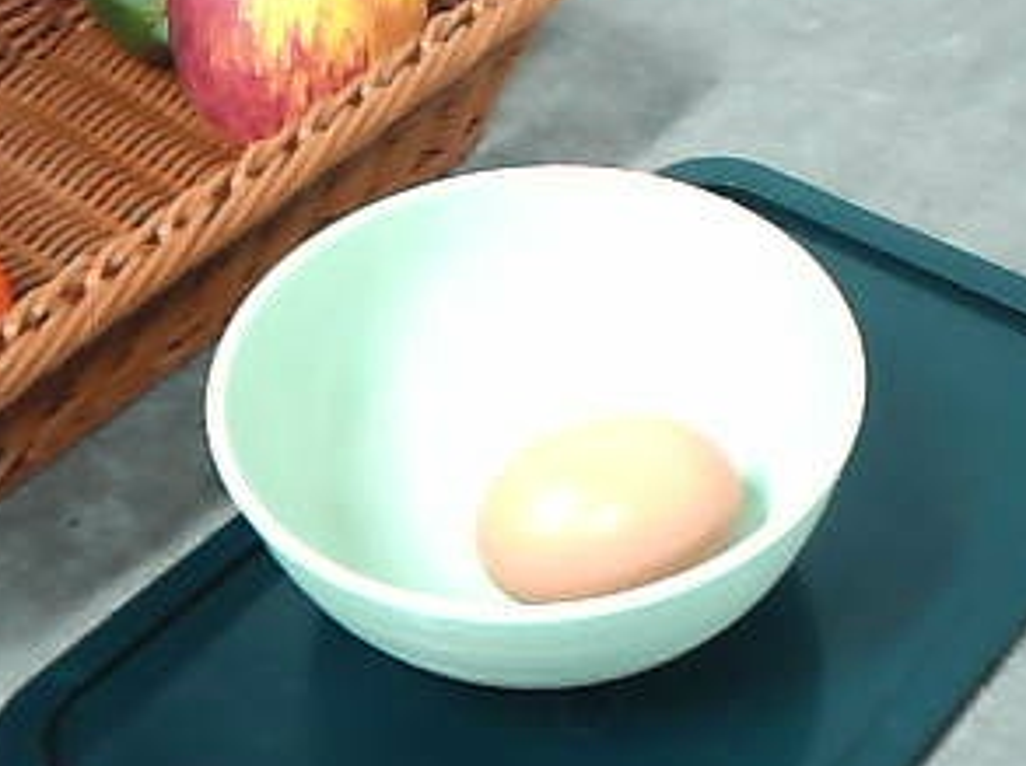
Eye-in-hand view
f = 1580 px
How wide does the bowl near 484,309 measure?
12.8 centimeters
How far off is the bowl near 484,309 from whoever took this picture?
37.3 centimeters
